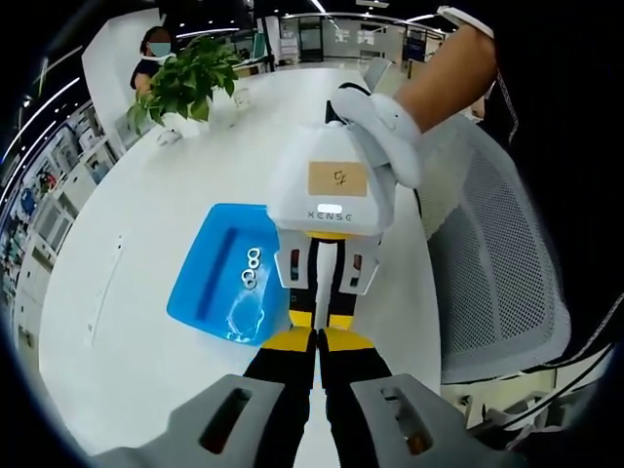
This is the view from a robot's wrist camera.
straight-line distance the blue rectangular plastic container at column 210, row 284 to point column 184, row 389:
15 cm
point column 371, row 136 distance from viewpoint:
9 cm
depth to point column 181, row 294:
20 cm
the blue rectangular plastic container at column 210, row 284 depth:
25 cm
range to point column 143, row 237:
31 cm
depth to point column 212, row 248:
26 cm
depth order point column 216, row 217 vs point column 483, row 311 - farther:
point column 216, row 217
distance camera to point column 184, row 389:
16 cm
